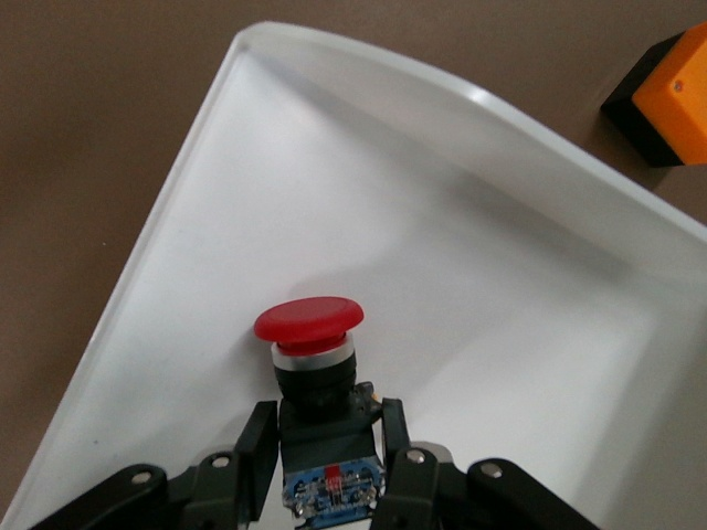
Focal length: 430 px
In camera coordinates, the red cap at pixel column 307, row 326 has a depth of 151 mm.
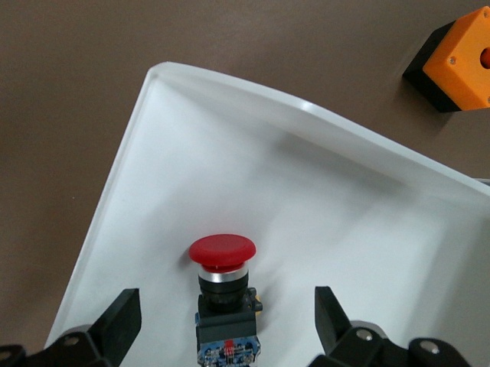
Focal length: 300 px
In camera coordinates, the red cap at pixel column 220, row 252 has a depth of 171 mm.
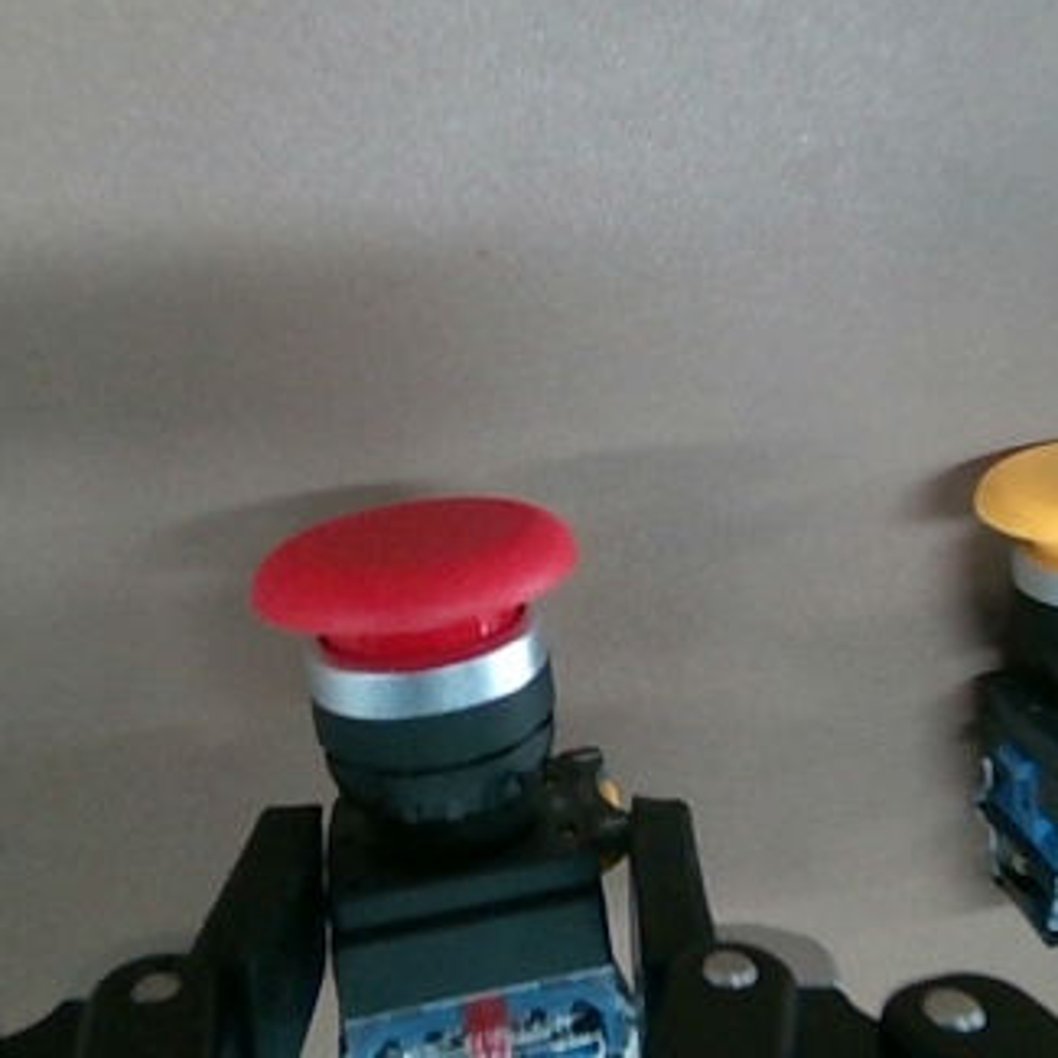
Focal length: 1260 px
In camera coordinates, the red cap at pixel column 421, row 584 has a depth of 149 mm.
